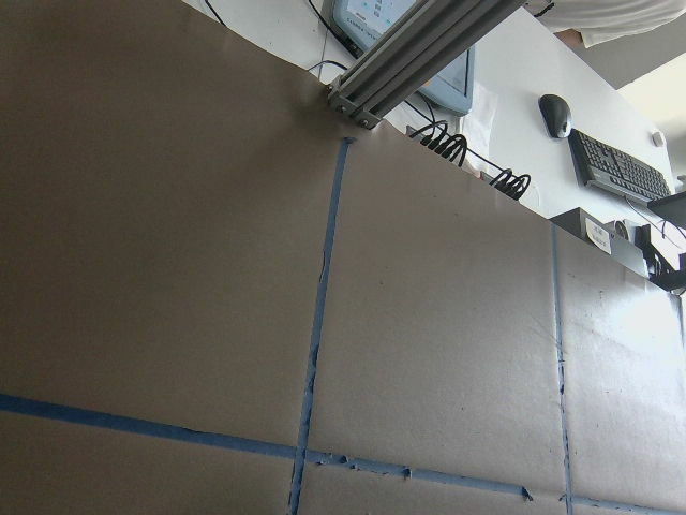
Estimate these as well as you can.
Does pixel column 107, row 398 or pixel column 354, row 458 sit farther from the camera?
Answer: Pixel column 354, row 458
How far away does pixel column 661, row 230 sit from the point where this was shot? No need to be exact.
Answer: 126 centimetres
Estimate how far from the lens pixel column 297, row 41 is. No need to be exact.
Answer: 73 centimetres
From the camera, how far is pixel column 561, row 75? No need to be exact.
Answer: 124 centimetres
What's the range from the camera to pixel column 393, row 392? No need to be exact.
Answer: 51 centimetres
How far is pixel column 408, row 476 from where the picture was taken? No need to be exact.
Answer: 49 centimetres
